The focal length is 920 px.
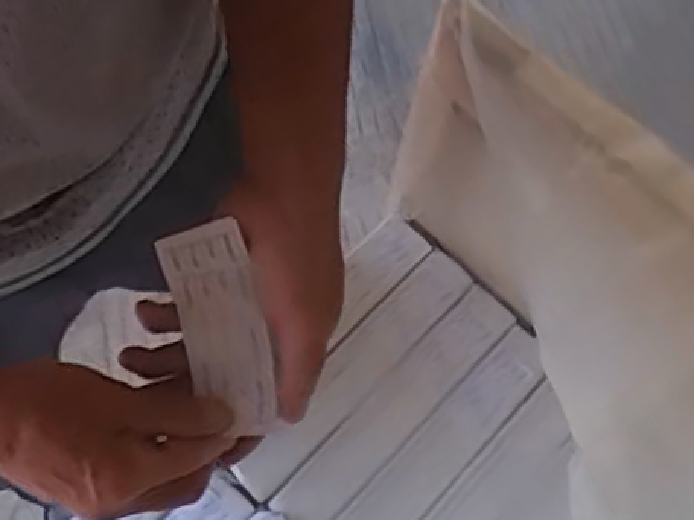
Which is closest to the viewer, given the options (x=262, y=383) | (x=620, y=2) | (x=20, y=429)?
(x=20, y=429)

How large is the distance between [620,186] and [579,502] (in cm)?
26.5

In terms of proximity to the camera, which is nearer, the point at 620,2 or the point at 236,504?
the point at 236,504

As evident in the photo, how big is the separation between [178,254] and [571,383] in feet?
1.269

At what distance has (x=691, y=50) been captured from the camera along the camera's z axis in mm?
1770

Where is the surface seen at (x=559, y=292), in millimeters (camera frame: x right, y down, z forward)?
(168, 26, 724)

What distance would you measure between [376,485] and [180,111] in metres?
0.476

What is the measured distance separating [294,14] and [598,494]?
481mm

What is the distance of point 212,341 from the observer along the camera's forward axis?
1.615 feet

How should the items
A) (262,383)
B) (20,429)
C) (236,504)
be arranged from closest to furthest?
1. (20,429)
2. (262,383)
3. (236,504)

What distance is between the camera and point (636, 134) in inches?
27.75

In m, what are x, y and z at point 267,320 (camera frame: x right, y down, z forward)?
(-0.042, 0.032, 0.485)

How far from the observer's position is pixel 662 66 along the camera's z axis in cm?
176.1

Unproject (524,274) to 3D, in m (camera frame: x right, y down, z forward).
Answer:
(0.143, 0.012, 0.741)

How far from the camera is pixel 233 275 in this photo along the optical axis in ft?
1.594

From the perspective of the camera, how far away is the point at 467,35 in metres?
0.700

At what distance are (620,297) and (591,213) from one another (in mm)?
68

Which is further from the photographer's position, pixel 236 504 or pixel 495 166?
pixel 236 504

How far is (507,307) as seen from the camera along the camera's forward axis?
0.963 m

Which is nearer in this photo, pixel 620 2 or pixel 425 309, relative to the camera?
pixel 425 309

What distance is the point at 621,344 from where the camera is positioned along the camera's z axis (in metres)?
0.713

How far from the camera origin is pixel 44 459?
43.1cm

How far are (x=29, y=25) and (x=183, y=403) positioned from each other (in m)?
0.206
